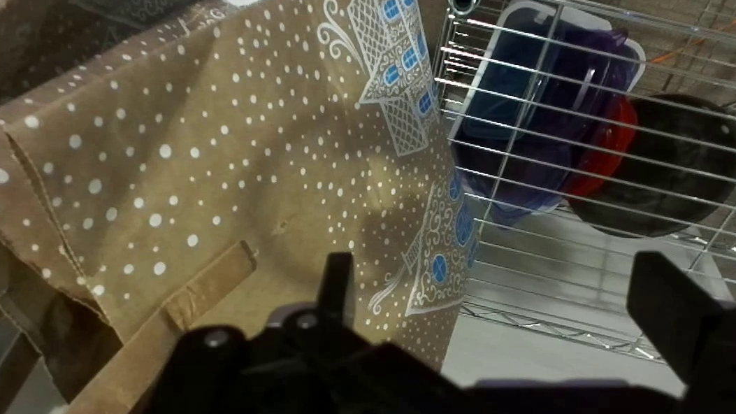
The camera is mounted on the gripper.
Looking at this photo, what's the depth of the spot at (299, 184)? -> Measured from the camera, the spot at (299, 184) is 28.3cm away.
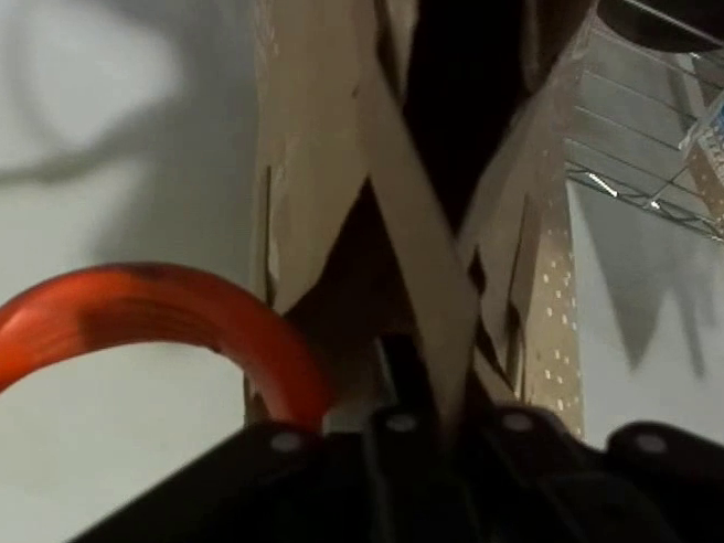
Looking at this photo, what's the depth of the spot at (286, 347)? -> Measured from the camera, the spot at (286, 347) is 17.0cm away.
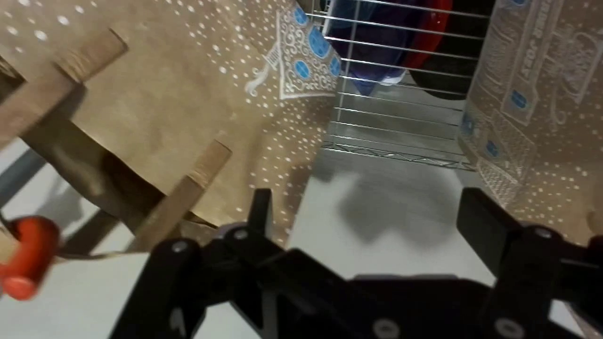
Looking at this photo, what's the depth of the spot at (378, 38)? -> Measured from the camera, the spot at (378, 38) is 65.0cm away.
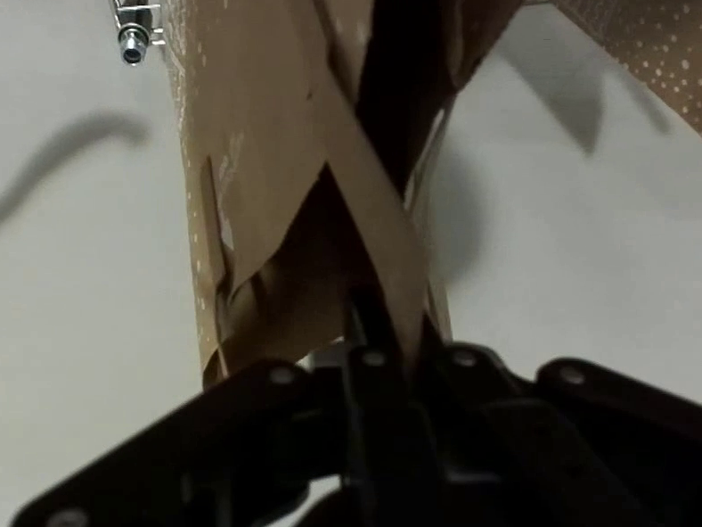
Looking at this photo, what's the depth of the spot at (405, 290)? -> Measured from the camera, the spot at (405, 290) is 14.1cm away.
